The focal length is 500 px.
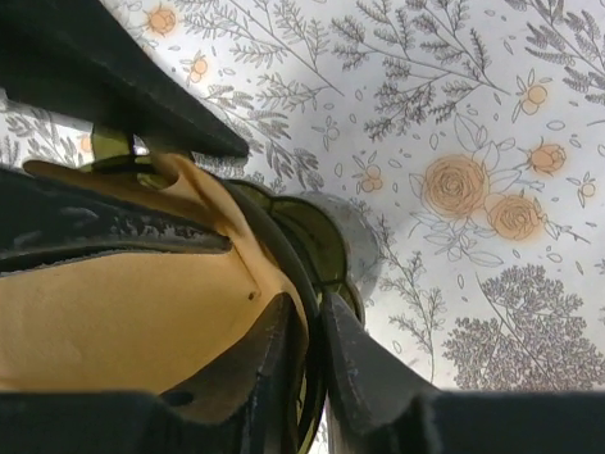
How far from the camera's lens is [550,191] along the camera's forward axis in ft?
0.978

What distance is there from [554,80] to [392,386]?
0.915 ft

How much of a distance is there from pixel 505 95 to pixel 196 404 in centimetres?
29.0

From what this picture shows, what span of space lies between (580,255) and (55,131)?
378 millimetres

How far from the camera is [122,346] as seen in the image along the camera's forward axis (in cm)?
14.5

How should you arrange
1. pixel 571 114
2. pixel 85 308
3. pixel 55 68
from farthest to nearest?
pixel 571 114
pixel 85 308
pixel 55 68

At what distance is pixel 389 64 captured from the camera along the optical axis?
0.320 m

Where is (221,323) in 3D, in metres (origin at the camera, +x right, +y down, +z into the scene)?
(-0.023, 0.028, 0.144)

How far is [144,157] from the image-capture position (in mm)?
134

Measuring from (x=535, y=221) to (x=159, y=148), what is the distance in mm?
247

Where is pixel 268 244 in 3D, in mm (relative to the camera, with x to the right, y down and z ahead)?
(-9, 5, 132)

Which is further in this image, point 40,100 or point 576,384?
point 576,384

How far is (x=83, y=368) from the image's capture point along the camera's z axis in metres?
0.146

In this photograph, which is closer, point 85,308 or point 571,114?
point 85,308

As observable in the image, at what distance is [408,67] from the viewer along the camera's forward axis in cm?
31.7

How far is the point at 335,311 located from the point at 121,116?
68 millimetres

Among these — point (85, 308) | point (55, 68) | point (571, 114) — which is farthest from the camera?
point (571, 114)

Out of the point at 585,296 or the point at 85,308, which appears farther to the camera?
the point at 585,296

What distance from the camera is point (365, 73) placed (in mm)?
324

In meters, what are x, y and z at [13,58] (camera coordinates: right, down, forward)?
(-0.054, -0.031, 0.095)

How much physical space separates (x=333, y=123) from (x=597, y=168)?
16.2 centimetres

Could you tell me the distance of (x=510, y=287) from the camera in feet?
1.005

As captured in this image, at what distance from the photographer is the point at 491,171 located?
0.307m
